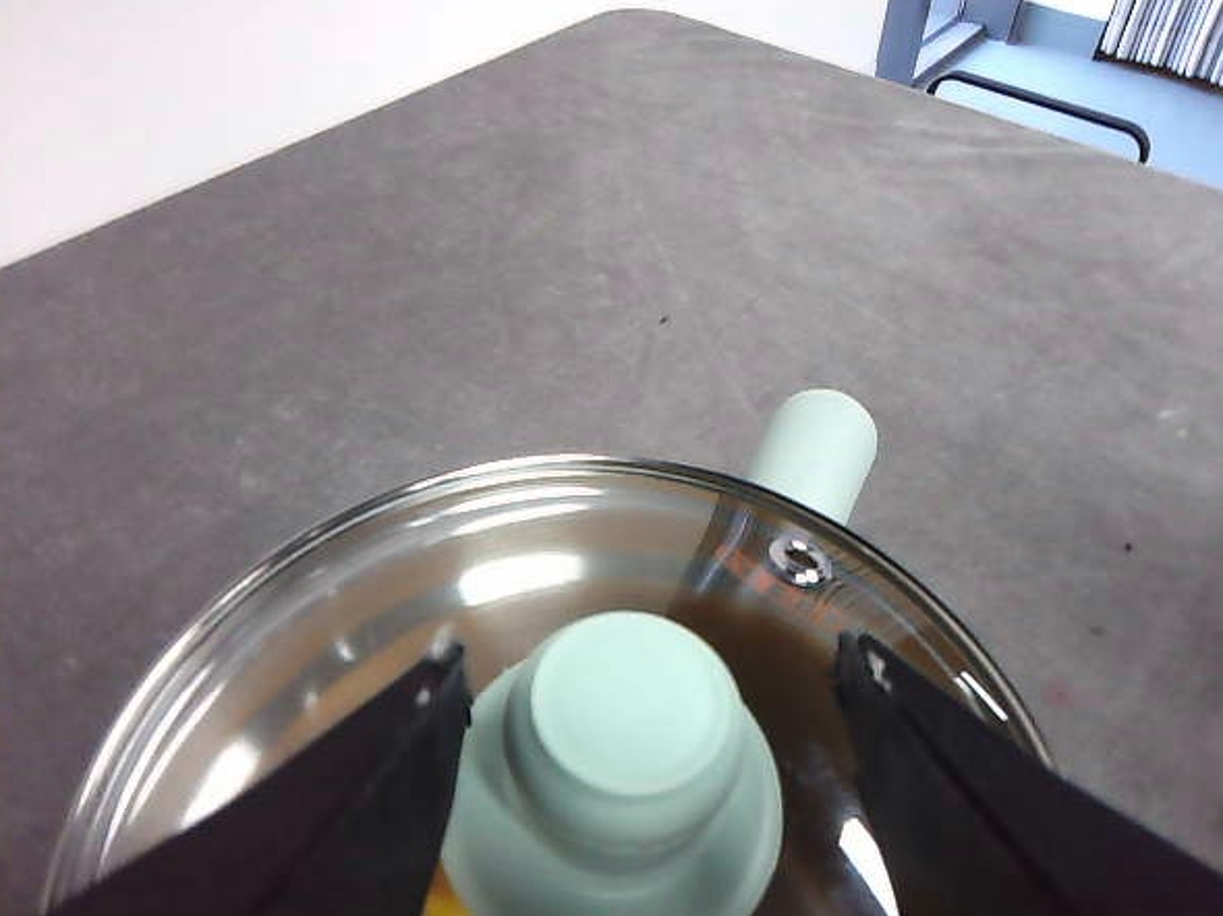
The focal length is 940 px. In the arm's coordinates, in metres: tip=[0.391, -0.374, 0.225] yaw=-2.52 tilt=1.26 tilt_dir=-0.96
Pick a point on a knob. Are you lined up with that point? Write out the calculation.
Knob: at (622, 765)
Where the gripper would land if it went straight down: (665, 679)
Offset right in the picture ≈ -0.006 m
Offset up in the picture ≈ -0.012 m
Picture right, in the arm's axes = (cos(yaw), sin(yaw)) = (cos(-2.52), sin(-2.52)) = (-0.813, -0.582)
Picture up, in the arm's axes = (-sin(yaw), cos(yaw)) = (0.582, -0.813)
Move = offset right * picture right + offset up * picture up = -0.006 * (-0.813, -0.582) + (-0.012) * (0.582, -0.813) = (-0.002, 0.013) m
Target = tip + move = (0.391, -0.374) + (-0.002, 0.013) = (0.389, -0.361) m
Distance to move = sqrt((-0.002)^2 + 0.013^2) = 0.013 m
Lined up (within 0.02 m)? 0.013 < 0.02, so yes
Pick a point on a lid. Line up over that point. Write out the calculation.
Lid: at (394, 589)
Where the gripper would land if it went straight down: (665, 679)
Offset right in the picture ≈ -0.051 m
Offset up in the picture ≈ 0.049 m
Picture right, in the arm's axes = (cos(yaw), sin(yaw)) = (cos(-2.52), sin(-2.52)) = (-0.813, -0.582)
Picture up, in the arm's axes = (-sin(yaw), cos(yaw)) = (0.582, -0.813)
Move = offset right * picture right + offset up * picture up = -0.051 * (-0.813, -0.582) + 0.049 * (0.582, -0.813) = (0.070, -0.010) m
Target = tip + move = (0.391, -0.374) + (0.070, -0.010) = (0.461, -0.384) m
Distance to move = sqrt(0.070^2 + (-0.010)^2) = 0.071 m
Lined up before moving (within 0.02 m)? 0.071 >= 0.02, so no
